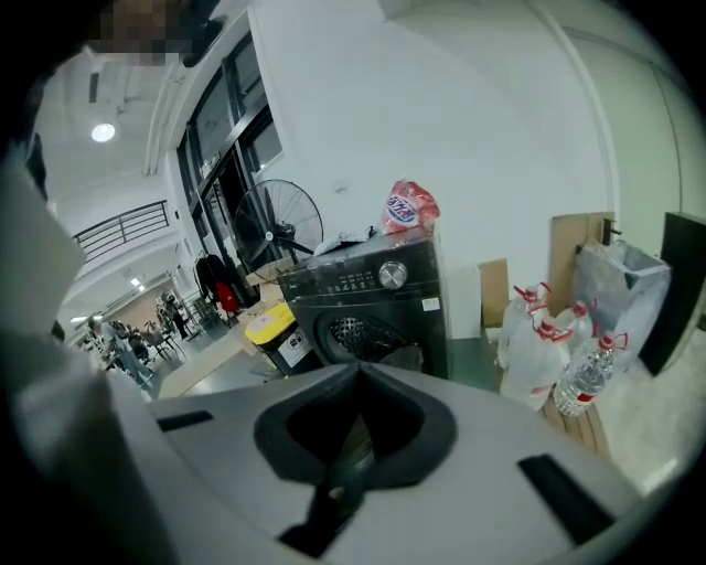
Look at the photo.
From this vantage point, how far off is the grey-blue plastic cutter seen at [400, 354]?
Not visible
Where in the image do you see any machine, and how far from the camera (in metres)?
[364, 297], 0.47 meters
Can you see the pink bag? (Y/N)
Y
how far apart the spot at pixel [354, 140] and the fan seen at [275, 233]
0.86 meters
